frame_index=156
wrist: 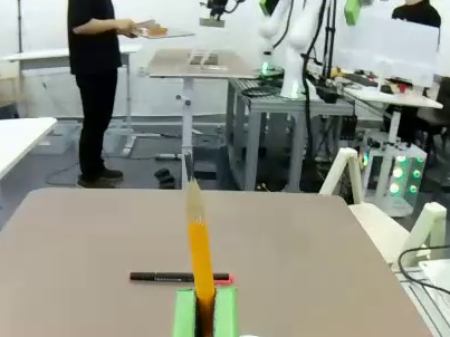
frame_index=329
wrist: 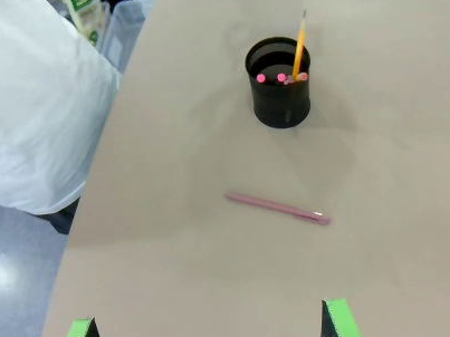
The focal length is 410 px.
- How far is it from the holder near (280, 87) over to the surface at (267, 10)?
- 0.27 meters
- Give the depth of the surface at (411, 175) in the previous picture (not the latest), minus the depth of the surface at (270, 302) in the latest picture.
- 2.32 meters
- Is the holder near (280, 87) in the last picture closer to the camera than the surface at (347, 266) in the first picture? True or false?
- true
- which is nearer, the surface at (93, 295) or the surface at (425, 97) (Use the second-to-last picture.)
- the surface at (93, 295)
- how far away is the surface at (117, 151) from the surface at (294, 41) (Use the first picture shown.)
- 1.94 meters
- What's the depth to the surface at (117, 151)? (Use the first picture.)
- 3.48 meters
